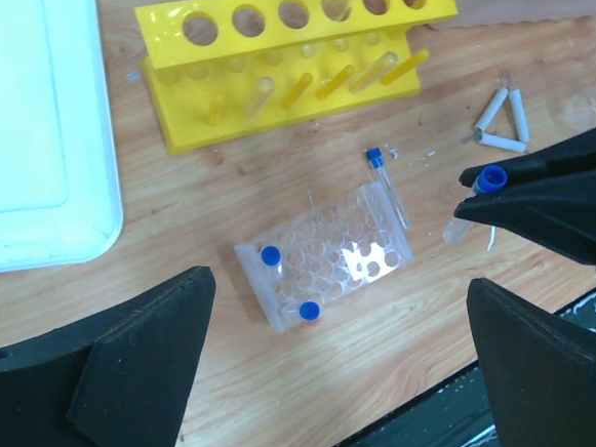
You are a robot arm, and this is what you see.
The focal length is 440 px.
Q1. closest to cam between the point at [543, 444] and the point at [407, 292]? Tell me briefly.
A1. The closer one is the point at [543, 444].

Q2. Estimate the depth separation of the point at [129, 255] relative to the point at [200, 341]. Tell me briefly.
A2. Looks like 8.4 in.

Q3. I'd like to know which is nearer the camera: the point at [24, 387] or the point at [233, 397]. Tell me briefly.
A3. Going with the point at [24, 387].

Q4. How much distance separates the camera from the point at [436, 402]? Tell me briefly.
A4. Close to 16.6 in.

Q5. Distance from the point at [543, 444] to the point at [129, 255]? Tell me briefly.
A5. 12.9 in

